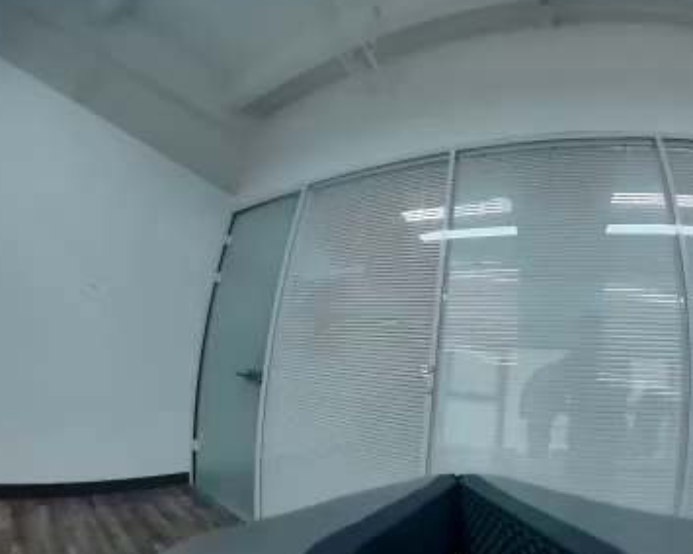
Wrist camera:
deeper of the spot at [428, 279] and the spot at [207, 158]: the spot at [207, 158]
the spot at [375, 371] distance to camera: 1.45 meters
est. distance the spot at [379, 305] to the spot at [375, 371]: 0.35 meters
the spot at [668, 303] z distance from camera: 0.71 meters
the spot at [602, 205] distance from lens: 1.00 meters
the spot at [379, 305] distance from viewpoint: 1.56 meters
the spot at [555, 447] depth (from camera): 0.83 meters
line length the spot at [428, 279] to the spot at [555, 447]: 0.98 meters
